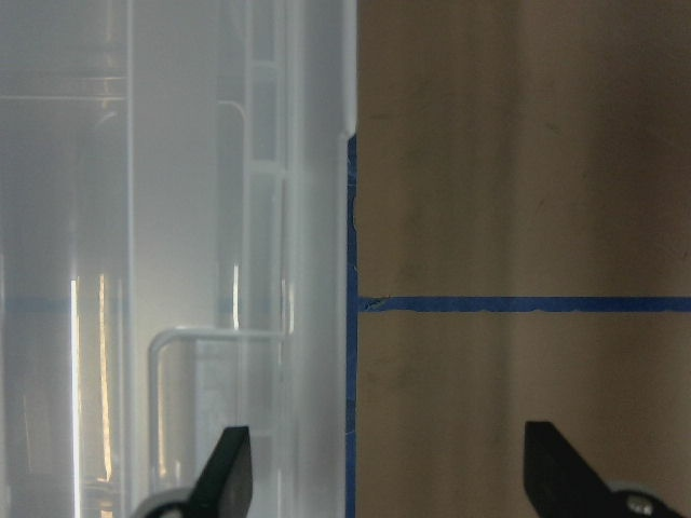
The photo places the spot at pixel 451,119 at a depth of 31.9 centimetres.
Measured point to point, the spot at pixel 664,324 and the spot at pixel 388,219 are 19.6 centimetres apart.
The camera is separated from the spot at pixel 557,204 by 32.4 centimetres.
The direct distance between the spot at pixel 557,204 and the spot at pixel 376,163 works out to 12.0 centimetres.
